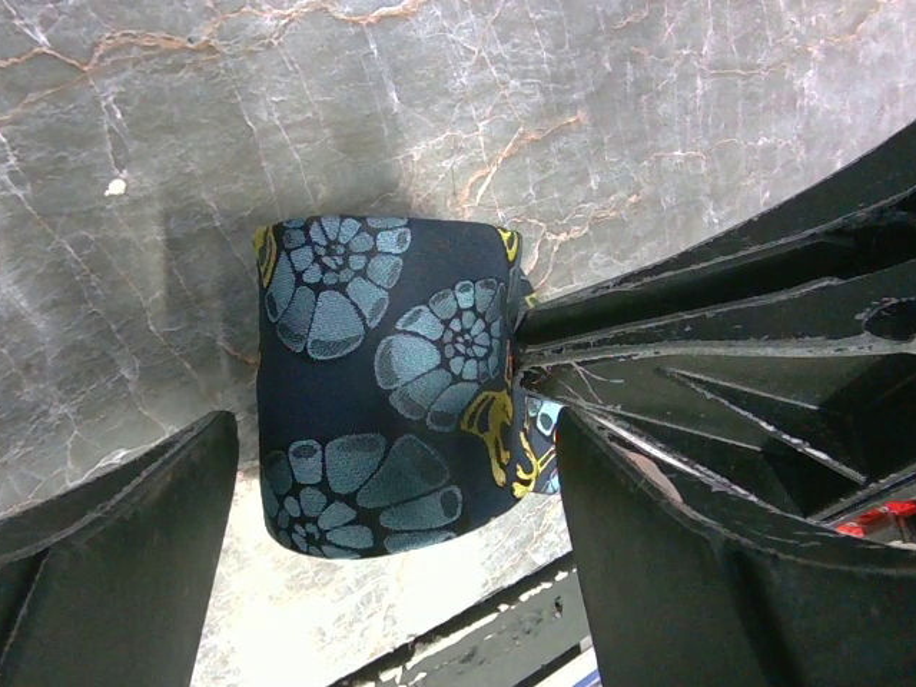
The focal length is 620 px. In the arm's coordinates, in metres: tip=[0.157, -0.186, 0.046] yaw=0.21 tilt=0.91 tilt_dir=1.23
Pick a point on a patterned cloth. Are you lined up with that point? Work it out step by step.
Patterned cloth: at (407, 437)
Going straight down, the gripper lands at: (393, 422)
Gap right in the image ≈ -0.012 m (measured in the arm's xy plane; from this camera angle, the point appears right of the landing spot)
Gap up in the image ≈ 0.003 m
Image right, in the arm's axes = (cos(yaw), sin(yaw)) = (cos(0.21), sin(0.21)) = (0.978, 0.208)
Image up, in the arm's axes = (-sin(yaw), cos(yaw)) = (-0.208, 0.978)
Move = gap right · image right + gap up · image up = -0.012 · (0.978, 0.208) + 0.003 · (-0.208, 0.978) = (-0.012, 0.000) m
Goal = tip + move = (0.157, -0.186) + (-0.012, 0.000) = (0.145, -0.186) m
Length of the move = √((-0.012)² + 0.000²) = 0.012 m
Lined up (within 0.02 m)? 0.012 < 0.02, so yes
